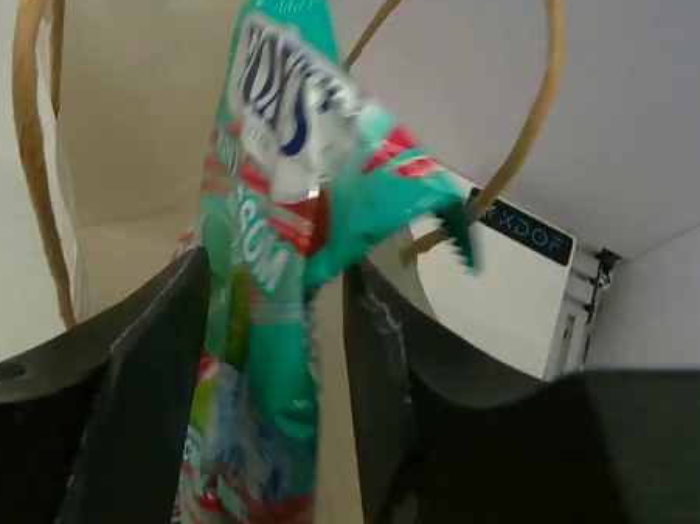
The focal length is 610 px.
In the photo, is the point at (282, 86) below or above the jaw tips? The point at (282, 86) appears above the jaw tips in the photo.
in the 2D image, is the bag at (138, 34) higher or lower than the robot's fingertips The bag at (138, 34) is higher in the 2D image.
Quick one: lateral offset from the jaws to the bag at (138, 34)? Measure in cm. Compared with the fingertips, the bag at (138, 34) sits off to the side by 7.4 centimetres to the left.
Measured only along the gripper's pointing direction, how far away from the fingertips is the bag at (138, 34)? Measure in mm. The along-axis distance from the fingertips to the bag at (138, 34) works out to 169 millimetres.
